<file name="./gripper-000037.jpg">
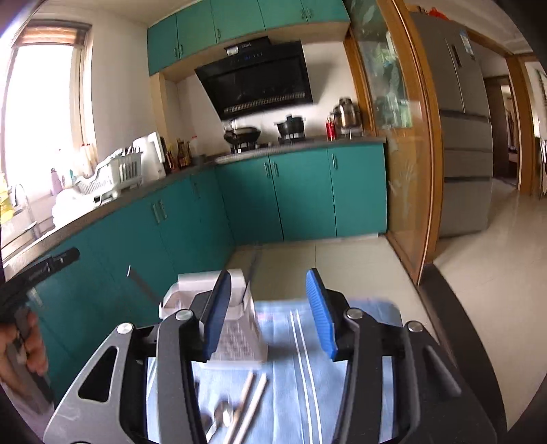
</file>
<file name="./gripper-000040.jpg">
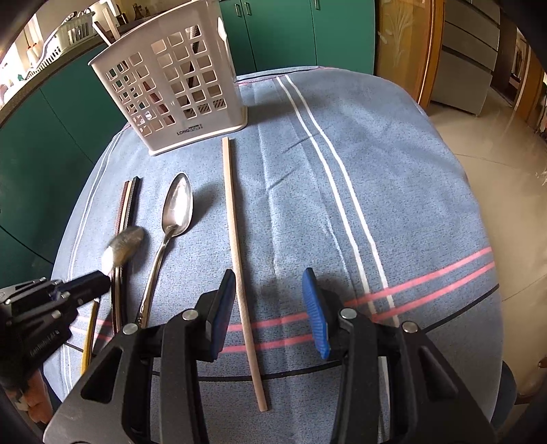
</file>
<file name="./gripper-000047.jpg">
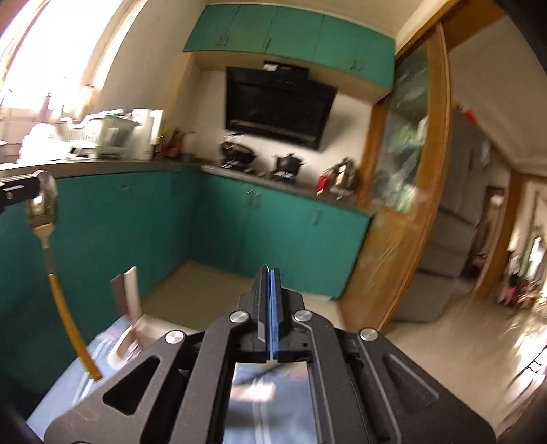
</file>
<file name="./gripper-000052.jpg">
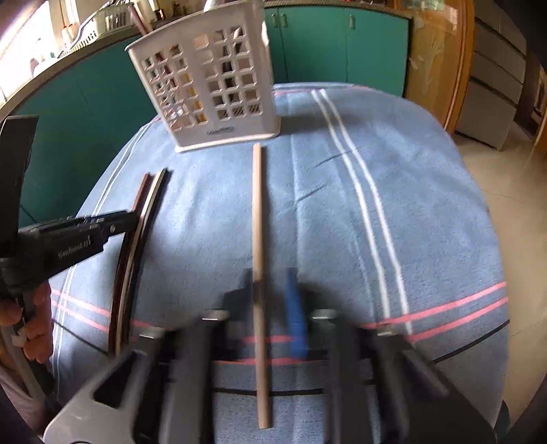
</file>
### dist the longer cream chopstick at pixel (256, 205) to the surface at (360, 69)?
~1.488m.

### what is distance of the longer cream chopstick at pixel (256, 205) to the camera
~0.172m.

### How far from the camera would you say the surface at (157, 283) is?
~0.144m.

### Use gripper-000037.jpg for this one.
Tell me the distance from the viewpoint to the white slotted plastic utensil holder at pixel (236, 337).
~0.284m.

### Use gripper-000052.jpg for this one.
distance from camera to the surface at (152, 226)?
~0.179m.

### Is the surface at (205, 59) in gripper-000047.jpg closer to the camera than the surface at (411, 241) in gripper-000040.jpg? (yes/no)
No.

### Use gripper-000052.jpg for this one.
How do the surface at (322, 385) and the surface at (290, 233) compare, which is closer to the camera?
The surface at (322, 385).

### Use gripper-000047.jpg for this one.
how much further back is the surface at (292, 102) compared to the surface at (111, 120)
~0.972m.

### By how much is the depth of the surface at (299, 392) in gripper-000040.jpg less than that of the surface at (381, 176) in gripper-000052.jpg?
0.077m.

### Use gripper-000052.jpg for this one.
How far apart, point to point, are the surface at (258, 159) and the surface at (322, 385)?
~0.197m.

